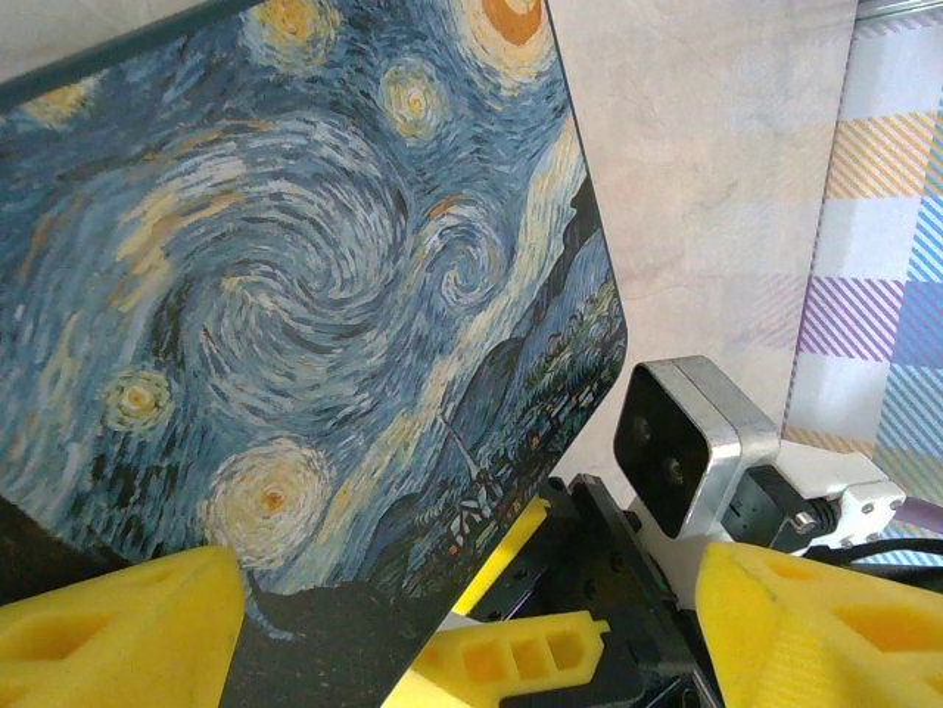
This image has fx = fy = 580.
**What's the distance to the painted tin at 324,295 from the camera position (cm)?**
I'd estimate 9.8 cm.

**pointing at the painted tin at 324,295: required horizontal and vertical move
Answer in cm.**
Translate 2.4 cm left and 3.8 cm up.

